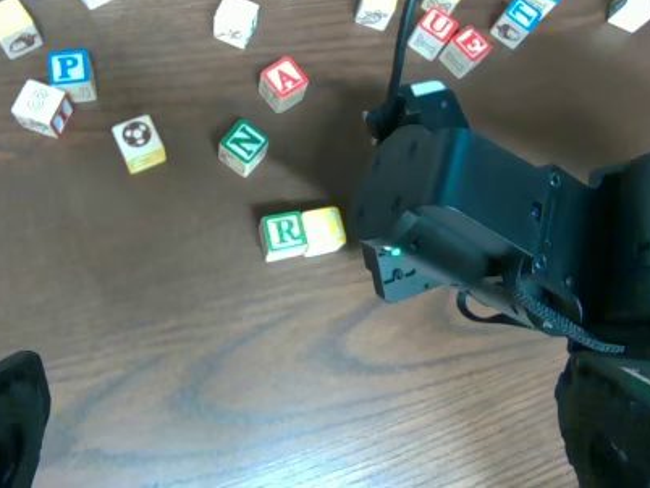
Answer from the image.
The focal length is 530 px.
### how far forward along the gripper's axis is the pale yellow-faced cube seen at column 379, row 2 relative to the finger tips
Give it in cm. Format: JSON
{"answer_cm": 43.2}

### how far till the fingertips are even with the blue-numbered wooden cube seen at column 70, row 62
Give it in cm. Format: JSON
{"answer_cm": 33.8}

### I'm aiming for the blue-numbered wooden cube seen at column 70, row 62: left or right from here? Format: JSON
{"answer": "left"}

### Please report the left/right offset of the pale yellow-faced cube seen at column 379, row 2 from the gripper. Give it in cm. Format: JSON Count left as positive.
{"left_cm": -7.3}

